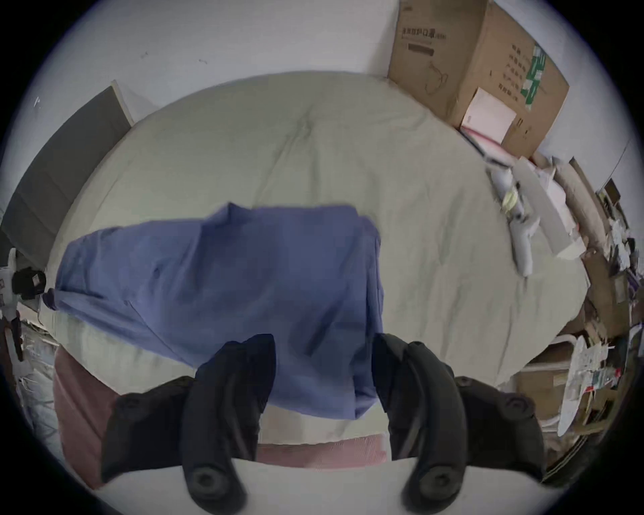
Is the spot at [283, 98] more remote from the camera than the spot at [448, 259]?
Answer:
yes
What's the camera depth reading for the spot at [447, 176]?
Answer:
It's about 26.8 centimeters away.
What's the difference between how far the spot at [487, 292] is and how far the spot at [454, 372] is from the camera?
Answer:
That's about 3.8 centimeters.
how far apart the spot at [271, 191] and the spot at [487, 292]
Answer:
The distance is about 30.6 centimeters.
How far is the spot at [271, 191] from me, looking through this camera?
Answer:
22.8 centimeters, roughly.
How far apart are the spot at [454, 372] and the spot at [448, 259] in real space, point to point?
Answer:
About 13.0 centimeters.
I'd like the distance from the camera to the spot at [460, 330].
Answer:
I'd estimate 16.1 centimeters.
